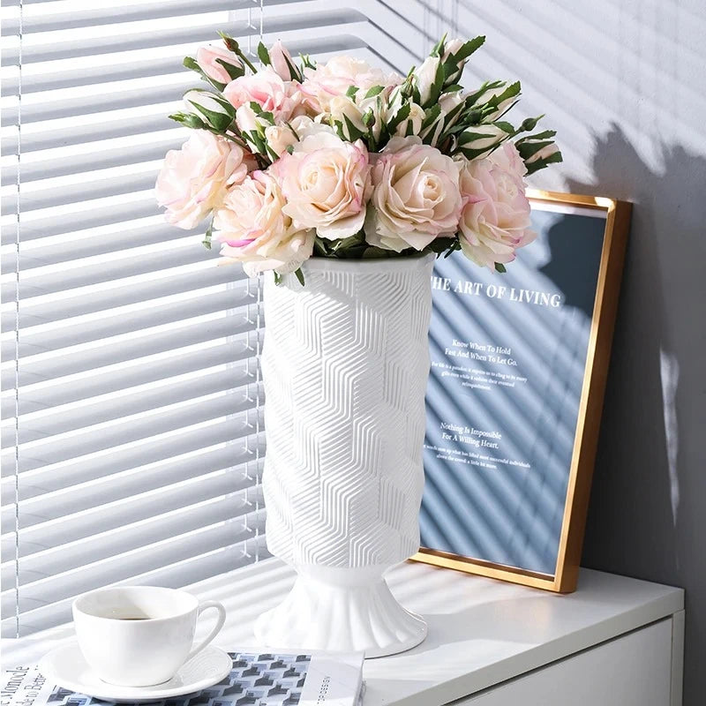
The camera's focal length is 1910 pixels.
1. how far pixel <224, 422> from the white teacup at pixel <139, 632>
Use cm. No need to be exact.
Roughly 47 centimetres.
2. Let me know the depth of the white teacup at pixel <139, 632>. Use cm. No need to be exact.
Close to 136 centimetres.
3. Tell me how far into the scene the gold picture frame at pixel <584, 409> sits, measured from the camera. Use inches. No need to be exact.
It's about 66 inches away.
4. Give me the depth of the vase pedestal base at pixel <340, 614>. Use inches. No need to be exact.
Depth: 60 inches.
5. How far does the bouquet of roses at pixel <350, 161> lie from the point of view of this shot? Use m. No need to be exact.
The camera is 1.41 metres from the bouquet of roses at pixel <350, 161>.
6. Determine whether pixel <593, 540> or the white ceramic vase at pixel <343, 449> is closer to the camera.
The white ceramic vase at pixel <343, 449> is closest.
